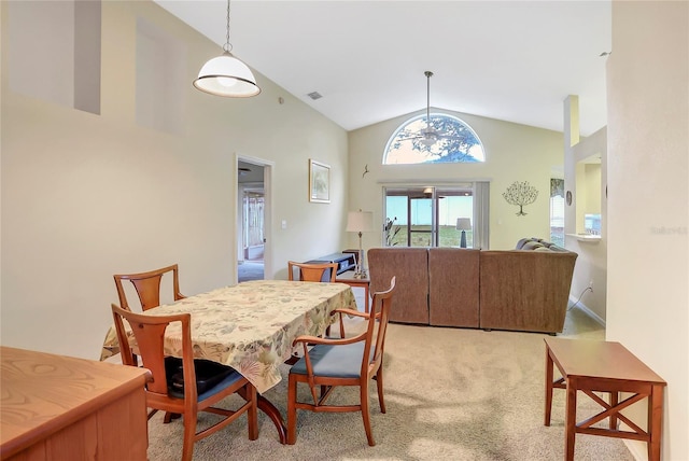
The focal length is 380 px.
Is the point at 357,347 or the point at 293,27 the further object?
the point at 293,27

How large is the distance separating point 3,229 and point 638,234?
3535 millimetres

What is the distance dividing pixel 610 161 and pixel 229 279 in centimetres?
381

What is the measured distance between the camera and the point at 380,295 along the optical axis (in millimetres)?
1852

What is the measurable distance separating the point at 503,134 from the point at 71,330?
773 centimetres

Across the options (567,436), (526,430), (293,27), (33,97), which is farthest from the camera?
(293,27)

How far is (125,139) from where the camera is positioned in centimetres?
305

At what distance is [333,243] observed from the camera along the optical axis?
7.64m

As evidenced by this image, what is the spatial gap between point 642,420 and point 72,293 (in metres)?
3.54

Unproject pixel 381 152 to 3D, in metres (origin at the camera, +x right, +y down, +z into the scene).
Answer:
(0.82, -1.72, 8.28)

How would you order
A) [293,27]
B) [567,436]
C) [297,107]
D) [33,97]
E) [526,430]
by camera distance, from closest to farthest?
1. [567,436]
2. [526,430]
3. [33,97]
4. [293,27]
5. [297,107]

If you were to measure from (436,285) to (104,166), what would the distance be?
3.22 m

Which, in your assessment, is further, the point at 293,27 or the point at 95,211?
the point at 293,27

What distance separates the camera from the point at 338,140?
25.8 ft

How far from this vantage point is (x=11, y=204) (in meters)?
2.31

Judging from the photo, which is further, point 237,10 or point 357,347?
point 237,10

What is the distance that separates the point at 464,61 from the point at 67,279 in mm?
4756

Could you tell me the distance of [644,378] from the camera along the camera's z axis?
161 cm

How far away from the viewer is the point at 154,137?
333 cm

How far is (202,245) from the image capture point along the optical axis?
3.99m

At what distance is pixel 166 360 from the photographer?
2002 millimetres

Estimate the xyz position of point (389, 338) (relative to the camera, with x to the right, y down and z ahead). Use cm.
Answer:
(44, 106, 369)

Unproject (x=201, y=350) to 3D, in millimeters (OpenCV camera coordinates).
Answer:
(-622, 523, 1638)
